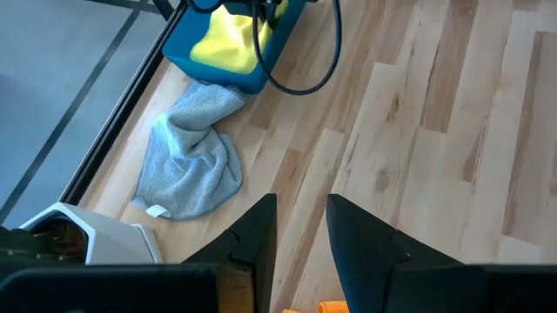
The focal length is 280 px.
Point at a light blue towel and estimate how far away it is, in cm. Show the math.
Position in the image: (190, 178)
Opposite edges: (179, 219), (215, 85)
Size in pixels = √((215 - 179)² + (219 - 85)²) = 139 px
Actual size ≈ 22.6 cm
Depth = focal length · actual size / size in pixels = 280 · 22.6 / 139 = 45.5 cm
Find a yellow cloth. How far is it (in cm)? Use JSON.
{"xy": [223, 51], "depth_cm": 47.4}
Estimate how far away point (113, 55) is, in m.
1.830
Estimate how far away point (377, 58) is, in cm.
47.6
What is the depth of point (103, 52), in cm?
186.1
